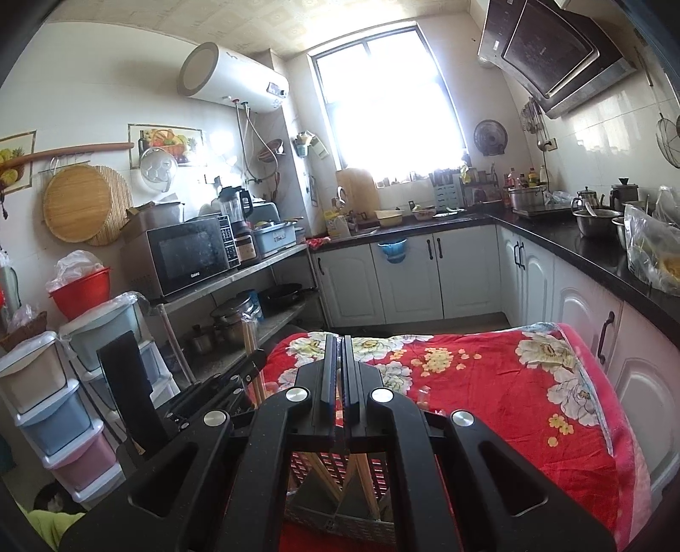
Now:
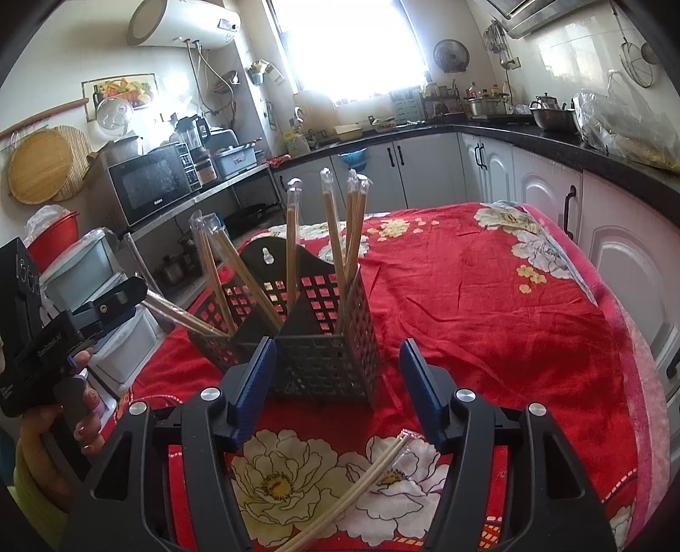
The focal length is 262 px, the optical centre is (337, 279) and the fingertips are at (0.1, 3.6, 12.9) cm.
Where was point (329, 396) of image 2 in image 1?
[367, 540]
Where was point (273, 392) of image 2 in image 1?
[314, 526]
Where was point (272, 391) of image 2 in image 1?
[313, 525]
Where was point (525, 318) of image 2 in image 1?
[547, 476]
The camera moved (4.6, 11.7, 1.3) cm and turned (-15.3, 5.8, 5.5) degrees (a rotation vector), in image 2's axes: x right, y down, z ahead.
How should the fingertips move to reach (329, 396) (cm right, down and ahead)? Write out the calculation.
Same point in image 1: (367, 540)
Lens distortion: too large to triangulate
Depth by eye ≈ 24.2 cm
Right of the camera ≈ -0.9 cm
Down from the camera ≈ 11.7 cm
From the fingertips = (right, down, depth) - fingertips = (-0.9, 11.7, 24.2) - (0.1, 3.6, 12.9) = (-1.0, 8.1, 11.3) cm
If I closed now, would that point be between the fingertips? no
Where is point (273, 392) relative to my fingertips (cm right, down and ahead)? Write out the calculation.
Same point in image 1: (314, 526)
Lens distortion: too large to triangulate
Depth by eye ≈ 26.5 cm
Right of the camera ≈ -7.1 cm
Down from the camera ≈ 12.5 cm
From the fingertips = (right, down, depth) - fingertips = (-7.1, 12.5, 26.5) - (0.1, 3.6, 12.9) = (-7.2, 8.9, 13.6) cm
If I closed now, would that point be between the fingertips? no
